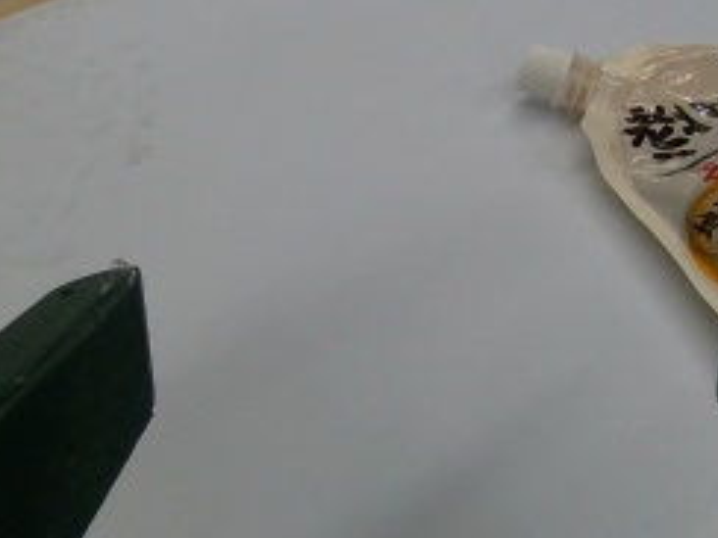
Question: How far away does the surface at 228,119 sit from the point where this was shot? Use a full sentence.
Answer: Looking through the camera, the surface at 228,119 is about 26.7 centimetres away.

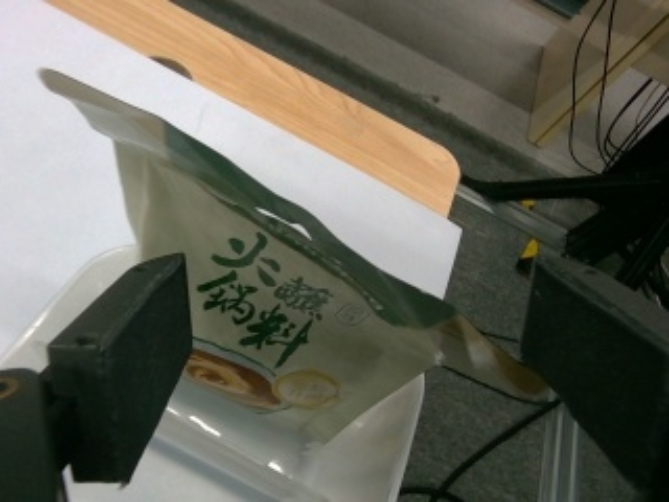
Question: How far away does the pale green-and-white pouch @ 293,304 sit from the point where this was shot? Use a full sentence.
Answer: Looking through the camera, the pale green-and-white pouch @ 293,304 is about 16.2 centimetres away.

